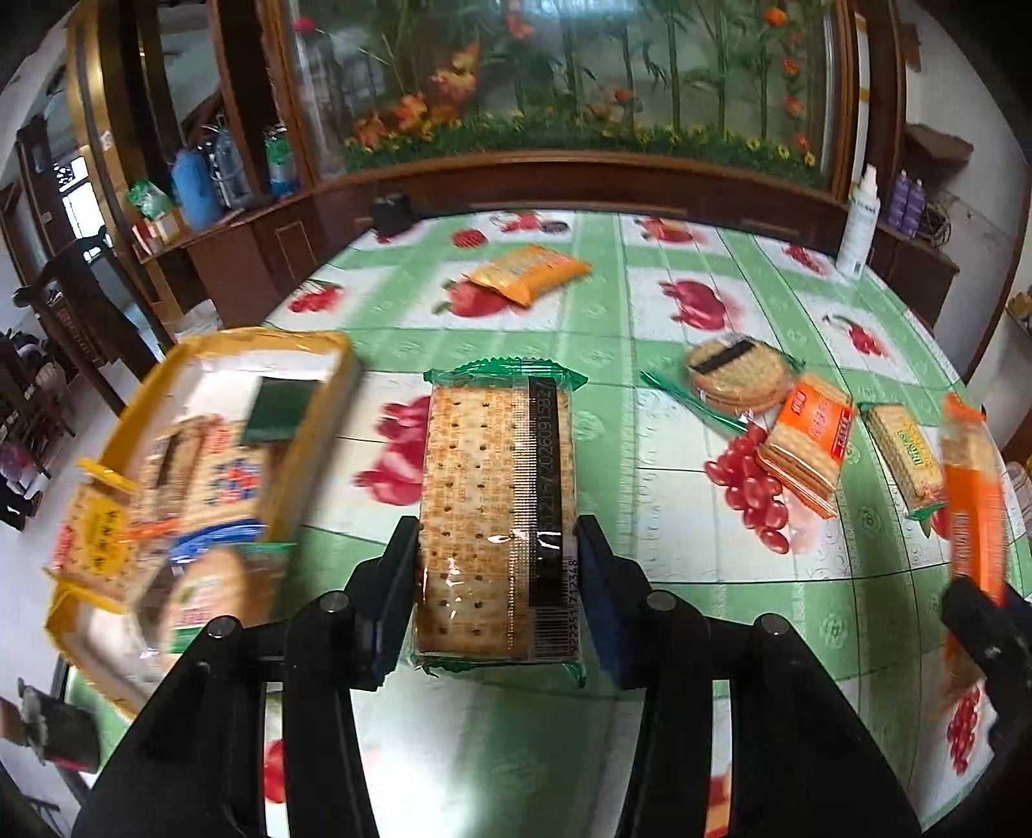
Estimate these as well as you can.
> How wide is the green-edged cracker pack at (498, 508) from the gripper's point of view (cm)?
4.5
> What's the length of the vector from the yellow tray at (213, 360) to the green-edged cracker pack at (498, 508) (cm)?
32.7
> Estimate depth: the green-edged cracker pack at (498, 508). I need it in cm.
11.1
